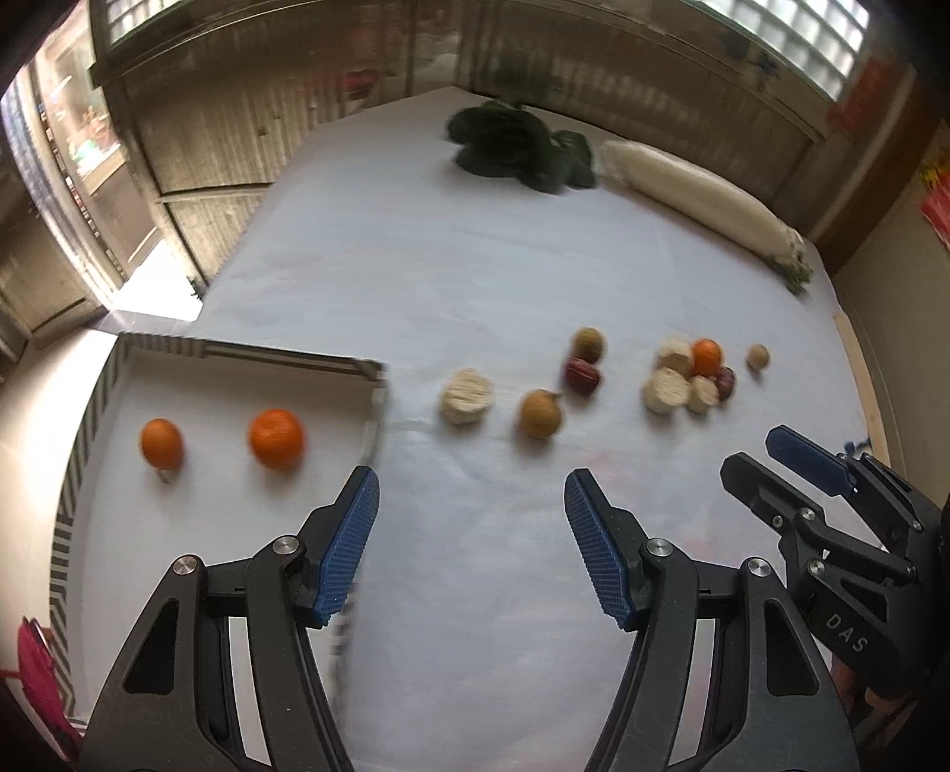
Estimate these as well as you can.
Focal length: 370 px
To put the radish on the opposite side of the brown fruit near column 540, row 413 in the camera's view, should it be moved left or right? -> left
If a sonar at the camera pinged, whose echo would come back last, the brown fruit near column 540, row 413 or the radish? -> the radish
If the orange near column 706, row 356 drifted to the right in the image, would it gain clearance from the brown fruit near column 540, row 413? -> yes
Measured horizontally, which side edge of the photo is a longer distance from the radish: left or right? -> left
